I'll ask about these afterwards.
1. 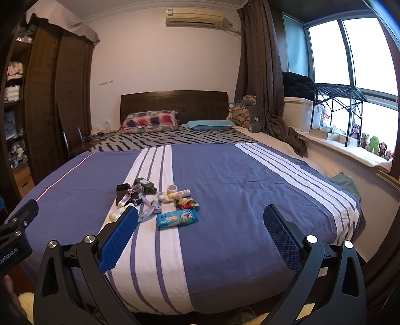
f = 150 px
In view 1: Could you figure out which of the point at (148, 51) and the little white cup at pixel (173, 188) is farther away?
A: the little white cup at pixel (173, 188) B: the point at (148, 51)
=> B
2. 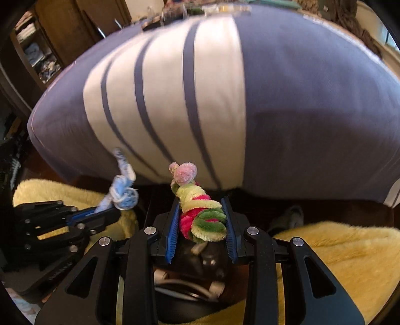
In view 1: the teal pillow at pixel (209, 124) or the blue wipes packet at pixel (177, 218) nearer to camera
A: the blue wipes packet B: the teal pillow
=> A
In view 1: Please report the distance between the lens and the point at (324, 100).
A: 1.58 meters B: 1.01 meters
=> B
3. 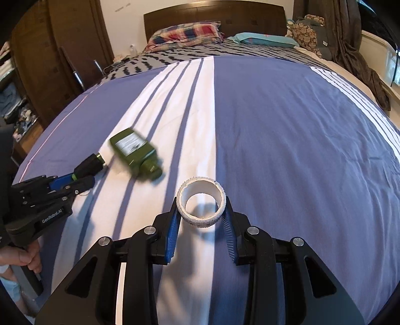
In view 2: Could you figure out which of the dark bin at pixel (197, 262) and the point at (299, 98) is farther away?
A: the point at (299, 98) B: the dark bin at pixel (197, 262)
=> B
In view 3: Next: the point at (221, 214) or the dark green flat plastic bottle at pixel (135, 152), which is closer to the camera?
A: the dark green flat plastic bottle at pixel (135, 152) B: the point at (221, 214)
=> B
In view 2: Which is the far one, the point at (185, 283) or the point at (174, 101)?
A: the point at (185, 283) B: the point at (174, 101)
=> A
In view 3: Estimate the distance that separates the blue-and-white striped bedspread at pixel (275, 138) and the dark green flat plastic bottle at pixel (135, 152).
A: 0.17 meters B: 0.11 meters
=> A
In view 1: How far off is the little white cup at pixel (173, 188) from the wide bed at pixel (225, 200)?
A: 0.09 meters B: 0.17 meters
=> B
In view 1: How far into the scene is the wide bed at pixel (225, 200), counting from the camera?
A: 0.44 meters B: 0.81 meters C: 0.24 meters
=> A
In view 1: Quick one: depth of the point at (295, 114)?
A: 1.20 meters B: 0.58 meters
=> A
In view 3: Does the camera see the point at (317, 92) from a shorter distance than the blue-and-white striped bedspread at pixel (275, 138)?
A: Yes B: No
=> B
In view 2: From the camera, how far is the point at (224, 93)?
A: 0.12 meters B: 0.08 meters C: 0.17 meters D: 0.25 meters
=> A
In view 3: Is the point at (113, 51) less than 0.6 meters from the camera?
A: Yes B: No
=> B
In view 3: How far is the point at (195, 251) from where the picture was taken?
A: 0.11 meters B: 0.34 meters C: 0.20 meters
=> A
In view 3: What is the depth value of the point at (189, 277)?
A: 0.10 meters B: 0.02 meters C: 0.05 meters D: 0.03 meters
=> A
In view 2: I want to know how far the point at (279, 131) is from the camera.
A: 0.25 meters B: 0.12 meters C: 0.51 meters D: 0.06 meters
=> B
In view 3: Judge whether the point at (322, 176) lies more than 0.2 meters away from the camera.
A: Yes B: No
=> B
